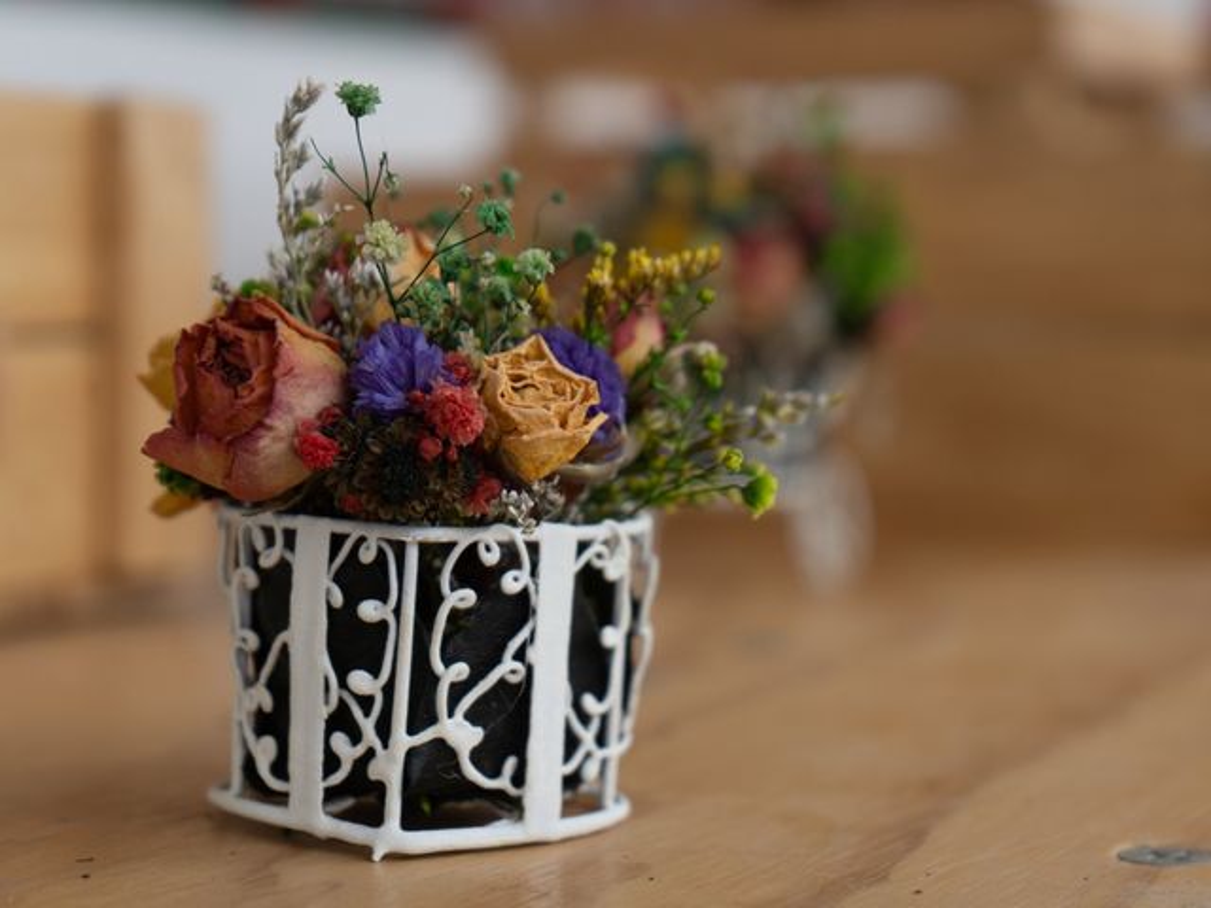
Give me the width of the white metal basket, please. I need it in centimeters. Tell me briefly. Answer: 7.6 centimeters or so.
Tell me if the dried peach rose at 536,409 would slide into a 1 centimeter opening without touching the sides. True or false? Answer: false
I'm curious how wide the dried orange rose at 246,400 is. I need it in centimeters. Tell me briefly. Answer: Somewhere near 3.4 centimeters.
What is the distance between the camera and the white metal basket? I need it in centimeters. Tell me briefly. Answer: Estimated at 55.0 centimeters.
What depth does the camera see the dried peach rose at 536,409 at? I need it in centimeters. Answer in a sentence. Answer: I'd estimate 53.6 centimeters.
